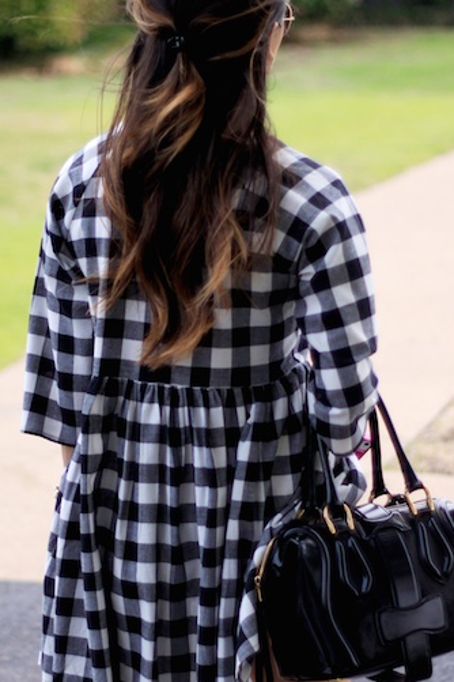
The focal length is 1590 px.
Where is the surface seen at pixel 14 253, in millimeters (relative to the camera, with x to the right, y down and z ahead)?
(-1290, -528, 9593)

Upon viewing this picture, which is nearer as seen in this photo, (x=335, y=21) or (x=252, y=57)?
(x=252, y=57)

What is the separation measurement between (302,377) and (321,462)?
0.14 m

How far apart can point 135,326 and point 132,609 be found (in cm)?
44

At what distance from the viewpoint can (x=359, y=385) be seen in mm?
2337

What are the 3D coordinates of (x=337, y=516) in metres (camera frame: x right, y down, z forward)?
(0.17, 0.26, 2.39)

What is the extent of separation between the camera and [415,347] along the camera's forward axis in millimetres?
7422

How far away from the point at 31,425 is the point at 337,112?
1301 centimetres

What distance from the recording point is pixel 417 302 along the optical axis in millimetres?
8280

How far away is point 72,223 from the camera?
2.42 meters

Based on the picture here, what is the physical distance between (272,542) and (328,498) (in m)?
0.14

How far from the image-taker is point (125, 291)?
7.81ft

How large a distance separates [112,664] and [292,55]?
1935 centimetres

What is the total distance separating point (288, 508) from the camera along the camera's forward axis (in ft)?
7.91

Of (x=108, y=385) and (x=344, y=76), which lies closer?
(x=108, y=385)

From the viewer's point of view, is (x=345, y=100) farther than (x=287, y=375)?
Yes

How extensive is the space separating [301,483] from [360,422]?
0.14 m

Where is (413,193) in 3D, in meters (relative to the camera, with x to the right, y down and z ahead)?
(1.32, -1.04, 11.30)

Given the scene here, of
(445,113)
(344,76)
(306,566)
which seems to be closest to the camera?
(306,566)

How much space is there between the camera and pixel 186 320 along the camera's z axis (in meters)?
2.33

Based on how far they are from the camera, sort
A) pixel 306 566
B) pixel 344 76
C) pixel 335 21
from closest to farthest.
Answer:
pixel 306 566, pixel 344 76, pixel 335 21

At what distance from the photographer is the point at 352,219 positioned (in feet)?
7.59

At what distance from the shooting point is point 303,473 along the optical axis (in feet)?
8.01
